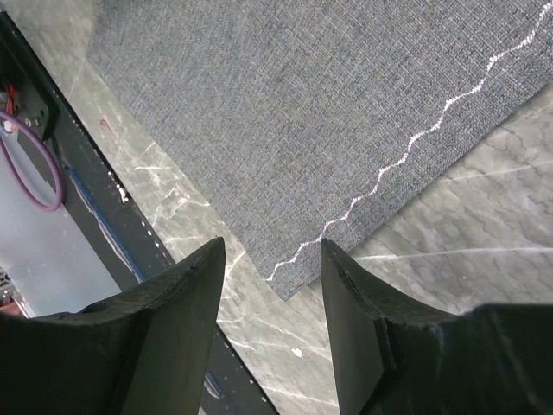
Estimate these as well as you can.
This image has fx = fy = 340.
From the camera's point of view, how much farther is the point at (171, 48) than the point at (444, 216)?
[a] 3 cm
[b] 1 cm
[c] 6 cm
Answer:
[c] 6 cm
Estimate depth: the point at (132, 147).
[a] 68 cm
[b] 45 cm
[c] 20 cm
[d] 30 cm
Answer:
[d] 30 cm
Estimate the camera's range to the point at (154, 349).
[a] 14 cm
[b] 7 cm
Answer:
[b] 7 cm
what is distance of the point at (294, 29) to the camera
[a] 19 cm
[b] 8 cm
[c] 12 cm
[d] 5 cm
Answer:
[a] 19 cm
Where along the depth axis is the point at (287, 194), counting from the camera?
[a] 22 cm
[b] 15 cm
Answer:
[a] 22 cm
